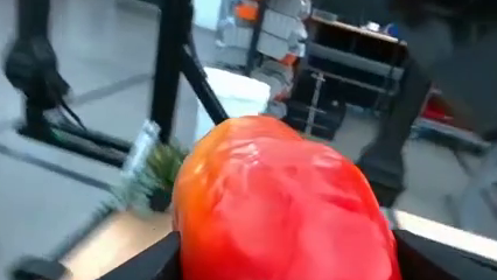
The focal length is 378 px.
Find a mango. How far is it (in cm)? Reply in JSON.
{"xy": [286, 255], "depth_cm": 7.3}
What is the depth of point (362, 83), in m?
4.006
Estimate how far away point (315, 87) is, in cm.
392.0
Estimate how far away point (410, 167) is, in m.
3.418
